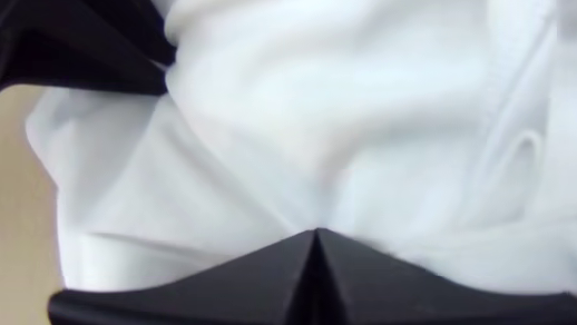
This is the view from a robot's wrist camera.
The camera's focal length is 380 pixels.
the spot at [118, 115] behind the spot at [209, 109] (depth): 2.2 centimetres
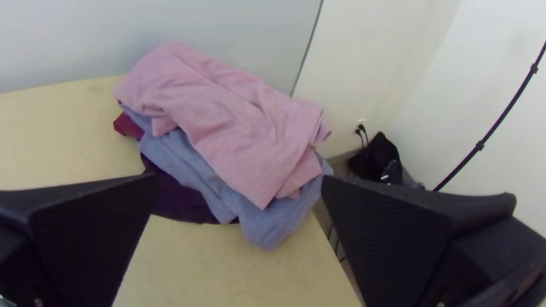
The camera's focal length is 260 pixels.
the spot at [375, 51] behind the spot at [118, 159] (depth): 56.5 centimetres
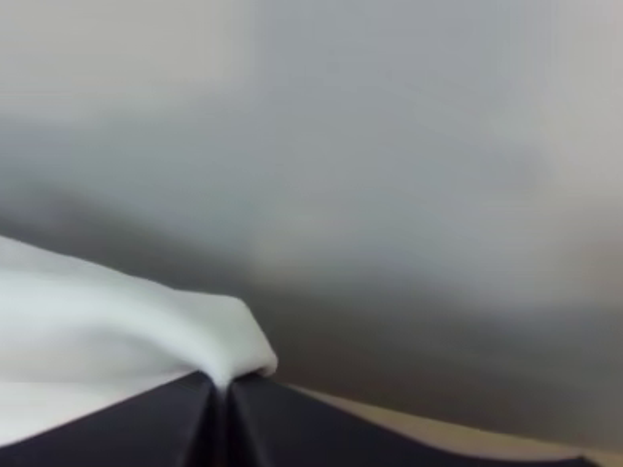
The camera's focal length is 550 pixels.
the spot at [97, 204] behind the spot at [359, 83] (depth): 5.7 centimetres
